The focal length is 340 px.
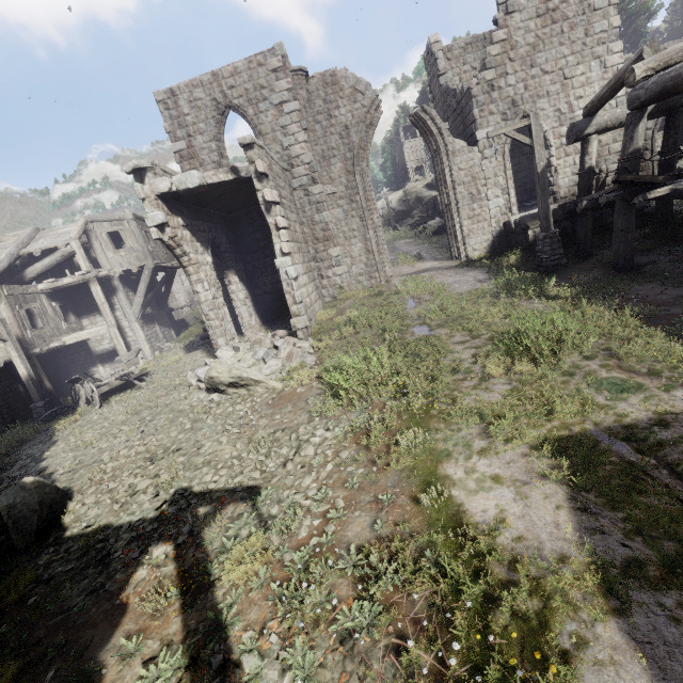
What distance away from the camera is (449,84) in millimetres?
17500

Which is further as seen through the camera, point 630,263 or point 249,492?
point 630,263

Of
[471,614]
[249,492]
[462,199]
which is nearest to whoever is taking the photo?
[471,614]

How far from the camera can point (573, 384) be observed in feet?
17.7

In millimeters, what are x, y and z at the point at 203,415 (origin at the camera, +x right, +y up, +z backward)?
(-3421, -1836, -8453)

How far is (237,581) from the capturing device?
3814 millimetres

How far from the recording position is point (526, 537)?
3.36m

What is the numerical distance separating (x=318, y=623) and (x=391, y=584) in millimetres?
781

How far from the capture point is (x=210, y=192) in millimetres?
11664

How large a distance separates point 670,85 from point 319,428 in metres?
10.0

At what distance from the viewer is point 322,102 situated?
14.8 metres

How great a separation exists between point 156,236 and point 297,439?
8.06 m

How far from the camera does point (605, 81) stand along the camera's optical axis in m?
14.1

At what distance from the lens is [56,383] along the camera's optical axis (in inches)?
744

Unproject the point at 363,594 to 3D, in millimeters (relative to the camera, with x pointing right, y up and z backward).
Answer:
(215, -2490, -3355)

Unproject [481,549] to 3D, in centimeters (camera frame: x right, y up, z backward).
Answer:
(138, -204, -336)

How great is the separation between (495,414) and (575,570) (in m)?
2.39

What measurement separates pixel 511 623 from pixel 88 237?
23.2 meters

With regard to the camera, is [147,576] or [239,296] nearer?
[147,576]

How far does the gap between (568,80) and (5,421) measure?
92.5 feet

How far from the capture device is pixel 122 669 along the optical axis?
11.1ft

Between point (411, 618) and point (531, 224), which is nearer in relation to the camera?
point (411, 618)

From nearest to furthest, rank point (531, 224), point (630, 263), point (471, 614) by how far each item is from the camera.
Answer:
1. point (471, 614)
2. point (630, 263)
3. point (531, 224)
